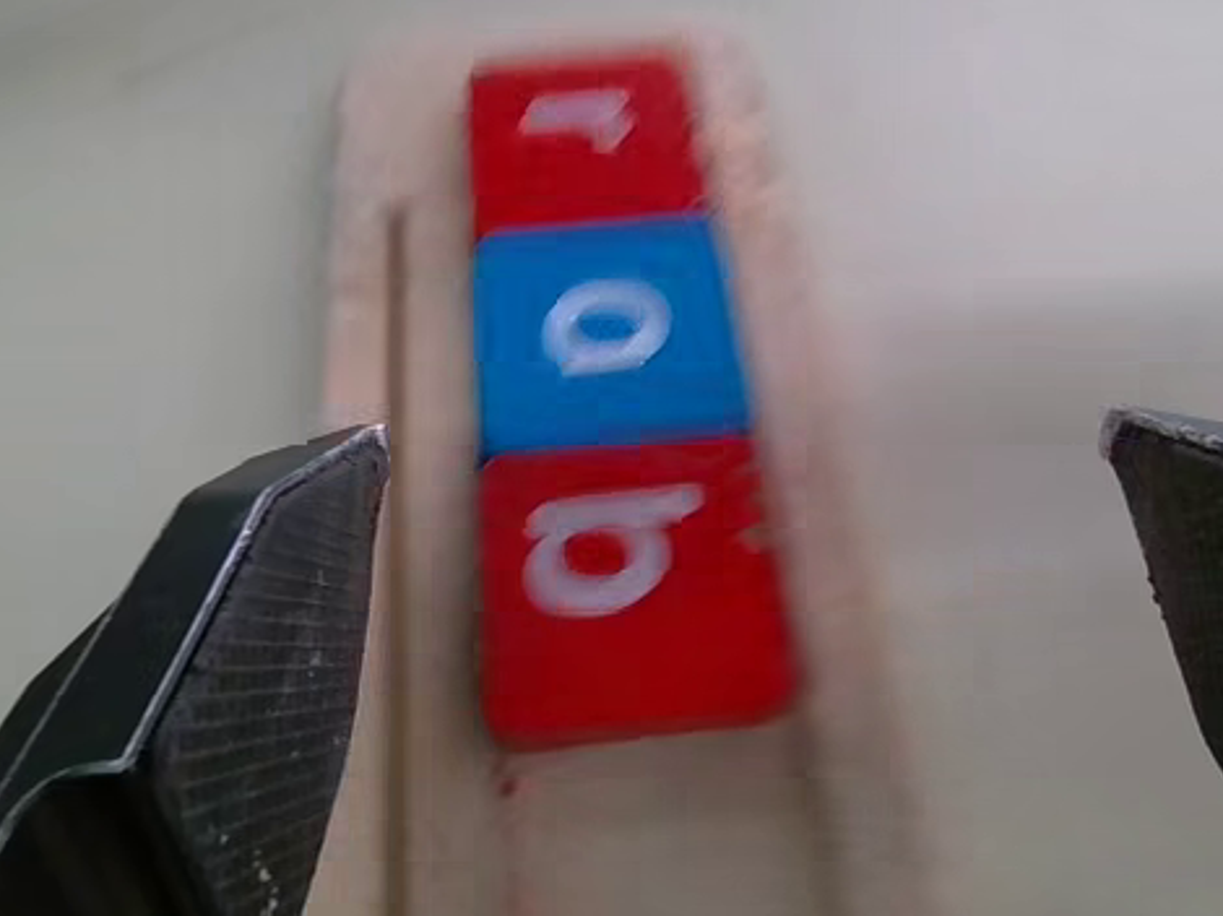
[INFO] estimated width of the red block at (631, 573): 3.1 centimetres
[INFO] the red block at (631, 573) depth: 10.7 centimetres
